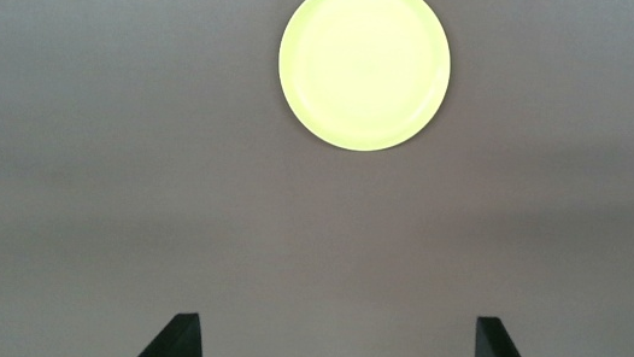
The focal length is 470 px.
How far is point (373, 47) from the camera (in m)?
0.51
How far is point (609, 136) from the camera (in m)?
0.54
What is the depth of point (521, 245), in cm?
56.7
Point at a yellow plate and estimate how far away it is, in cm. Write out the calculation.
Position in the image: (364, 47)
Opposite edges: (280, 63), (448, 63)
Apparent size = 448 − 280 = 168 px
Actual size ≈ 18.5 cm
Distance from the camera = focal length × actual size ÷ apparent size = 470 × 18.5 ÷ 168 = 51.8 cm
